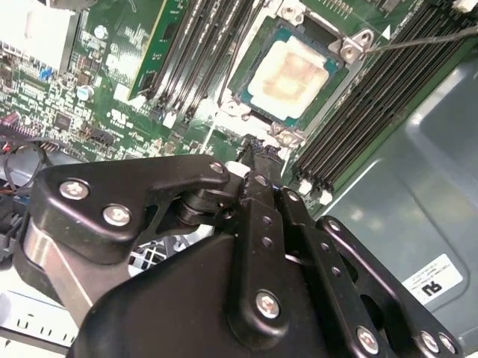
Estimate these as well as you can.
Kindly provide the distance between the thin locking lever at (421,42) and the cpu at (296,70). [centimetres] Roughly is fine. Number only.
8
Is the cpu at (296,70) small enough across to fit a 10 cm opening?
yes
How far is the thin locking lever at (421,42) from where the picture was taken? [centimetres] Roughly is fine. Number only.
18
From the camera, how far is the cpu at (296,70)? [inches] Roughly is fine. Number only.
8
